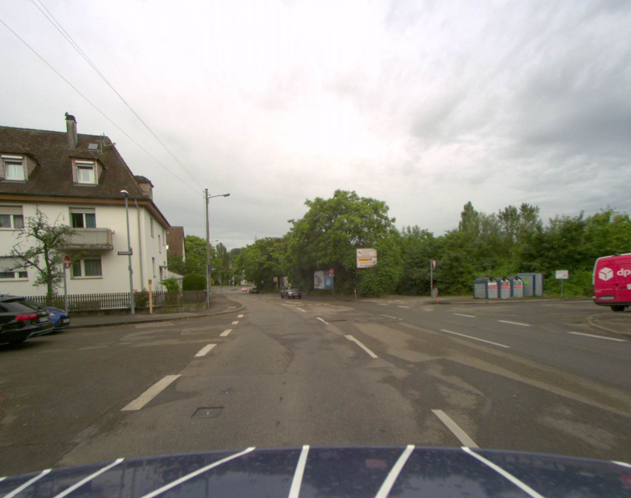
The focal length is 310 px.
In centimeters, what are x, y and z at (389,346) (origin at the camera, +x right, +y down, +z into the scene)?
(193, 257, 794)

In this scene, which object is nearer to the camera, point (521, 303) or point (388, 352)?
point (388, 352)

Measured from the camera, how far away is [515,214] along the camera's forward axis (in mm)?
34758

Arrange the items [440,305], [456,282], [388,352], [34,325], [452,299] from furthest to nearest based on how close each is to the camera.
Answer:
[456,282], [452,299], [440,305], [34,325], [388,352]

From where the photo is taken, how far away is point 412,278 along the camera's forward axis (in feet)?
121

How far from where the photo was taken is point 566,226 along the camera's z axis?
27700 millimetres

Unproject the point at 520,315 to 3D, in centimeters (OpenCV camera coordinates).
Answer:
(972, 322, 1470)

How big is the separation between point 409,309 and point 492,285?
9.07m

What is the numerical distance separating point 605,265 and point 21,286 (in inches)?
1179

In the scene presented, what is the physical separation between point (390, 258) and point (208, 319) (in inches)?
744

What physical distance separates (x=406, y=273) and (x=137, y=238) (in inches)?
1100

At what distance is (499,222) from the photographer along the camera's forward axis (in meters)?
37.5

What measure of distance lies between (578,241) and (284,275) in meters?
46.5

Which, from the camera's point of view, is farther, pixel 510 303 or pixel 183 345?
pixel 510 303

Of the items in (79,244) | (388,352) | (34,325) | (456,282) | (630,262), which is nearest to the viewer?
(388,352)

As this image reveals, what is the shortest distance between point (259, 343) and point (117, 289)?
1433 cm

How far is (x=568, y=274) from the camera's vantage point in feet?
73.4

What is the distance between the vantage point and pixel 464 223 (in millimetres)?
50845

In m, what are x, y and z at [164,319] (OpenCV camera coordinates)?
(-7.18, 3.38, 14.19)

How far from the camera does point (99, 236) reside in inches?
697

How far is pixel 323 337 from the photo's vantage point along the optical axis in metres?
9.42

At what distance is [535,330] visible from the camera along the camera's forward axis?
34.0ft

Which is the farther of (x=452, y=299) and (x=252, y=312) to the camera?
(x=452, y=299)
